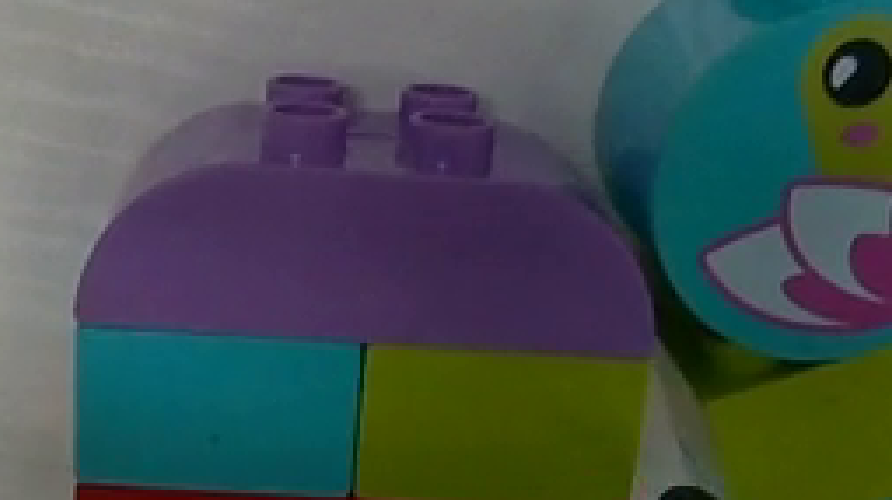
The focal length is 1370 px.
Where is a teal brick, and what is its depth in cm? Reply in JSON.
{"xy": [215, 414], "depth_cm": 15.0}
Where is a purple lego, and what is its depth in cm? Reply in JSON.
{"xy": [299, 215], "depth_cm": 14.2}
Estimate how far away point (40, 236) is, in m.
0.175
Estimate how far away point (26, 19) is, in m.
0.165
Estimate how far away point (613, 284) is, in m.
0.144
